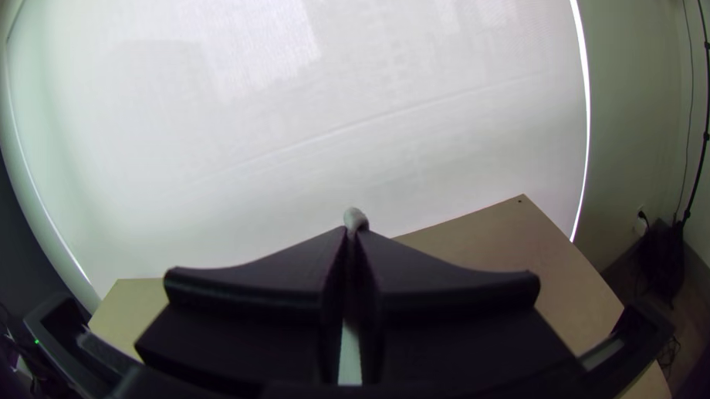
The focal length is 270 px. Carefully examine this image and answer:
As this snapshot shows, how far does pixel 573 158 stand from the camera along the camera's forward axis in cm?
47.4

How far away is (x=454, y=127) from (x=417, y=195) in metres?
0.14

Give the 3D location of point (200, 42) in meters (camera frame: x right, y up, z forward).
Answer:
(-0.270, 0.262, 0.339)

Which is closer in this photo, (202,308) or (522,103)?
(202,308)

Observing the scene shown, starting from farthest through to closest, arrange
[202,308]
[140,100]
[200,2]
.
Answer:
1. [140,100]
2. [200,2]
3. [202,308]

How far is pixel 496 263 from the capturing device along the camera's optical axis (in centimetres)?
35.4

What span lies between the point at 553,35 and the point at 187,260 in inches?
38.81

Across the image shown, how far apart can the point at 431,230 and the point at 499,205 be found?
0.14 meters

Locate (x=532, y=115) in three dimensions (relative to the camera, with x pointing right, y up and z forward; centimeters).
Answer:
(35.9, 15.6, 42.5)

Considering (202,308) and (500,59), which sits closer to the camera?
(202,308)

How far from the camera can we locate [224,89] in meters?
0.39

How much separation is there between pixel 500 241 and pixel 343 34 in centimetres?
41.7

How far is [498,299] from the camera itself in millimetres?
40

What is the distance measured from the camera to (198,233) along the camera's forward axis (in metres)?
0.53

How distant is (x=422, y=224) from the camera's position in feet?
1.70

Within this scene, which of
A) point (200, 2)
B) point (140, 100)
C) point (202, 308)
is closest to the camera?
point (202, 308)

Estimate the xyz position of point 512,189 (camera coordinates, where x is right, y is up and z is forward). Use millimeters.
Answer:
(335, 12, 496)

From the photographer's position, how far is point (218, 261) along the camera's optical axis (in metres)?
0.56

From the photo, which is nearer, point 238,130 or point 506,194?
point 238,130

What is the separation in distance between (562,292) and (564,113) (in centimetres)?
39.3

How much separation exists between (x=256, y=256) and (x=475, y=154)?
1.627ft

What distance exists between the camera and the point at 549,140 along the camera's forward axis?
0.45 metres

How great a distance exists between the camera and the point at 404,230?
1.718ft
